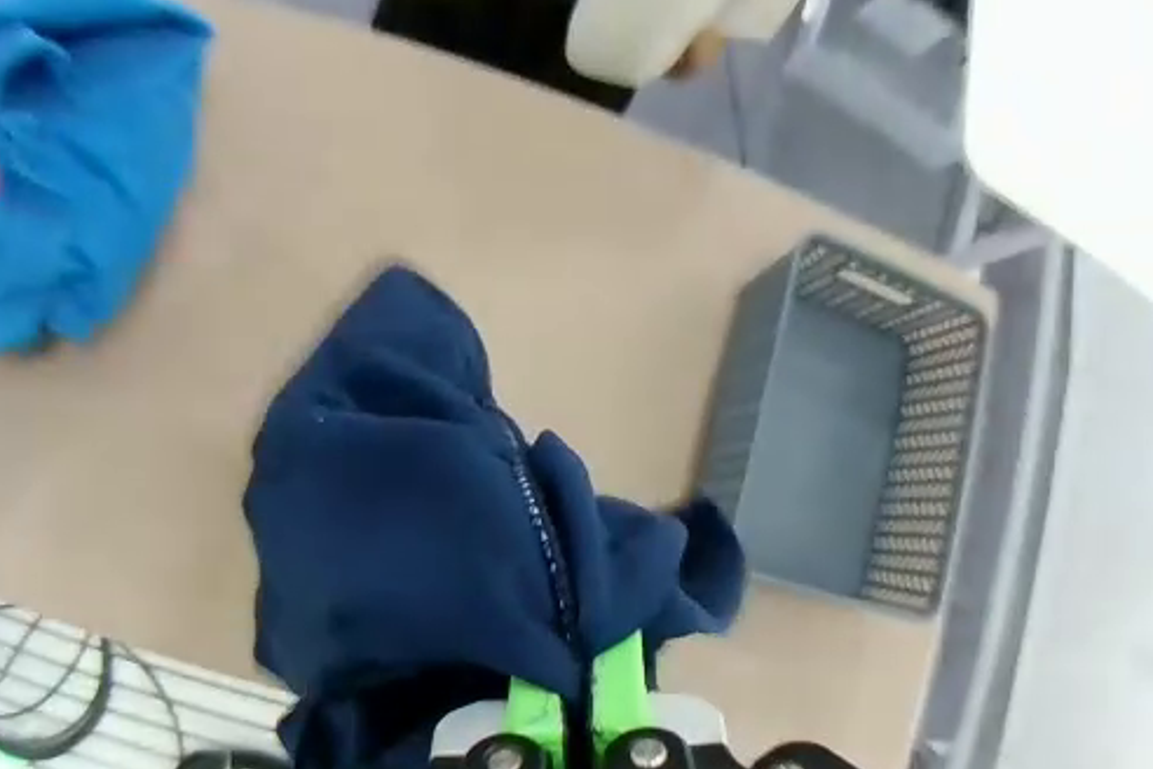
need width of the grey basket at (847, 392)
(Unit: centimetres)
around 24.6 cm
Guess how far the grey basket at (847, 392) is from the lens. (Unit: centimetres)
around 84.4 cm
